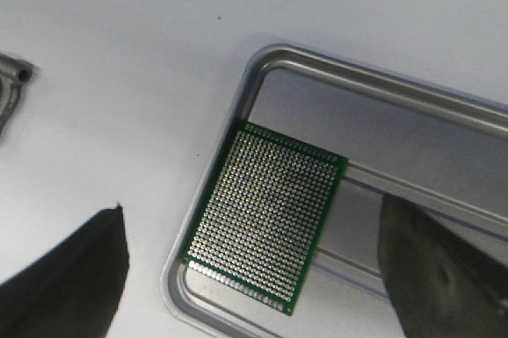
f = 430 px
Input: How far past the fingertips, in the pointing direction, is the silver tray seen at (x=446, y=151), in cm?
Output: 10
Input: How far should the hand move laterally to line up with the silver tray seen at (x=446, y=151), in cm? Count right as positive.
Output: +9
